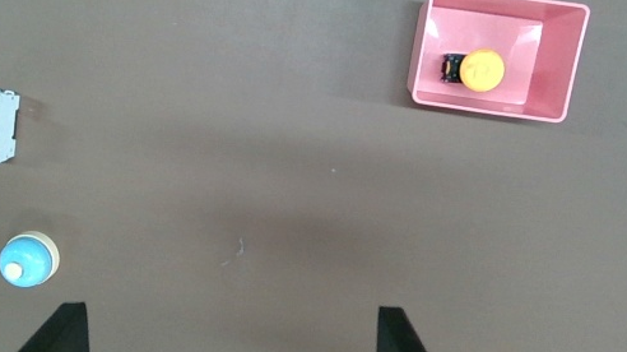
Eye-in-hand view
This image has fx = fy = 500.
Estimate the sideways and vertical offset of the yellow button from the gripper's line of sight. 20.7 cm right; 9.2 cm up.
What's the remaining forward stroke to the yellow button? About 29.0 cm.
